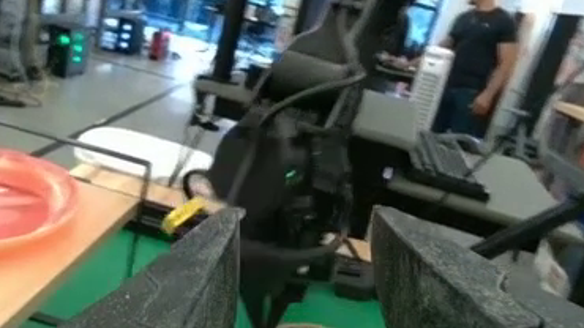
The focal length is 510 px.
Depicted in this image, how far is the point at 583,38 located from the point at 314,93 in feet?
13.41

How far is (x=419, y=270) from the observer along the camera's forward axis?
0.08 meters

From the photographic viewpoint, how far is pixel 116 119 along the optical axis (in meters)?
3.38

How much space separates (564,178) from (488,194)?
2.24 metres

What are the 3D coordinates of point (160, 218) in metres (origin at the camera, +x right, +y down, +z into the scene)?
(-0.176, 0.072, 0.674)

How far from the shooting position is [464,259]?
81 mm

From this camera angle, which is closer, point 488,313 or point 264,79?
point 488,313

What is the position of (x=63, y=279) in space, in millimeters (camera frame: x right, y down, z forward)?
(-143, 73, 313)

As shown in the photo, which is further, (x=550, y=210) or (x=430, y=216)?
(x=430, y=216)

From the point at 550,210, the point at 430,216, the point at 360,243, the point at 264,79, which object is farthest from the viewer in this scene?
the point at 430,216

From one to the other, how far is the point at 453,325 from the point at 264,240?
324 millimetres

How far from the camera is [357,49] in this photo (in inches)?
18.37

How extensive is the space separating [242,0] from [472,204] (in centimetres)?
59.7

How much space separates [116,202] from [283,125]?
0.506 feet

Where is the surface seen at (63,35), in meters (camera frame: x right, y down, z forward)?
(-1.834, -1.033, 3.966)

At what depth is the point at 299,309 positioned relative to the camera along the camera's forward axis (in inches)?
23.20

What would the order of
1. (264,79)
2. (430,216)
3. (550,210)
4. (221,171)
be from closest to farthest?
(221,171), (264,79), (550,210), (430,216)

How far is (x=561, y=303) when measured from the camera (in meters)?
0.07

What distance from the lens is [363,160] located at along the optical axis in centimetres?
97.0

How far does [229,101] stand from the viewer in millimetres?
1011

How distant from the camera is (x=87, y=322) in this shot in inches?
2.39

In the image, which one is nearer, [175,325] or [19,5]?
[175,325]

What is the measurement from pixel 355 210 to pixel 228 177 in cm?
64.3
